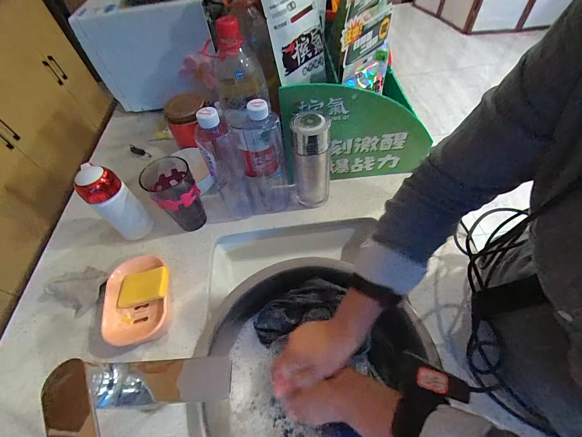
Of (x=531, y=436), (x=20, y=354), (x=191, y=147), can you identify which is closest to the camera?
(x=531, y=436)

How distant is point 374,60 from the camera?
1.534 ft

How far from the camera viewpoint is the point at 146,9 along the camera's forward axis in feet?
2.048

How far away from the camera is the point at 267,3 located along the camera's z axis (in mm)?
370

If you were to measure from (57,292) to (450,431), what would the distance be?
0.597m

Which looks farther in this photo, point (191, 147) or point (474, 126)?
point (191, 147)

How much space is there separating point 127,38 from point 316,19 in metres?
0.555

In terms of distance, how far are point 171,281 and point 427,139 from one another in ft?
1.840

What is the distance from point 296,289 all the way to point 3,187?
177.4 cm

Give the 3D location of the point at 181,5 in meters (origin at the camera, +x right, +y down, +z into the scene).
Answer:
(-0.249, -0.485, 0.627)

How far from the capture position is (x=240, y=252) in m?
0.600

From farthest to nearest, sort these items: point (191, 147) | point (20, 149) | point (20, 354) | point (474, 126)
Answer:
point (20, 149) > point (191, 147) > point (20, 354) > point (474, 126)

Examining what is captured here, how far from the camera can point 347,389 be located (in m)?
0.318

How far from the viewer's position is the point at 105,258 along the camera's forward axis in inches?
21.91

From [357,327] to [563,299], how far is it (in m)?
0.194

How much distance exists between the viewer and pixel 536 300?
30.5 cm

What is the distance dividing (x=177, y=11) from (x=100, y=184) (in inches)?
18.32

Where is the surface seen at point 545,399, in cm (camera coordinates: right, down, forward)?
(29.2, 20.8, 31.7)

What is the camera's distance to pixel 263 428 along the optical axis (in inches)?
16.99

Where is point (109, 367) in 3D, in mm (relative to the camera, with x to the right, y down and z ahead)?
(-199, 163, 302)

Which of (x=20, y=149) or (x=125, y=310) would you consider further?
(x=20, y=149)

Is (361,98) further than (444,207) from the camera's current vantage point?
Yes

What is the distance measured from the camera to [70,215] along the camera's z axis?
0.609m
